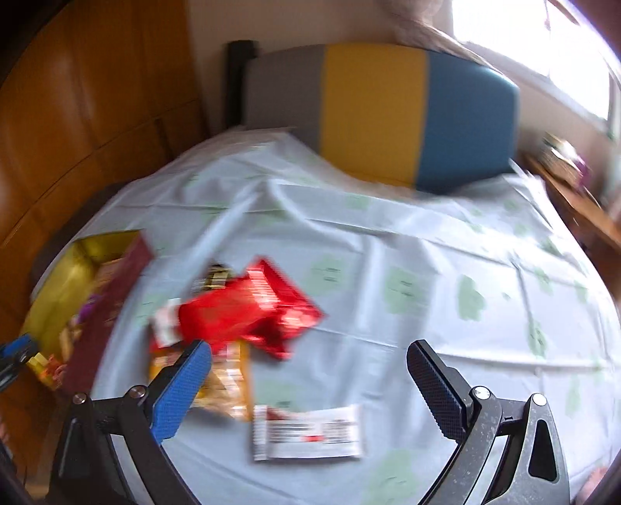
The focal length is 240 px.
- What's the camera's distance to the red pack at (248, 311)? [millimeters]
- 210 millimeters
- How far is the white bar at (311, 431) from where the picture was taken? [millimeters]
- 164 millimeters
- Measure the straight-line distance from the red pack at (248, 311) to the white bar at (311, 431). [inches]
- 4.7 inches
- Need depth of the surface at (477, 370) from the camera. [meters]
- 0.192 meters
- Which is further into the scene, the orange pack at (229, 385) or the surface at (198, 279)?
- The surface at (198, 279)
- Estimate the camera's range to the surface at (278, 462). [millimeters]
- 153 millimeters
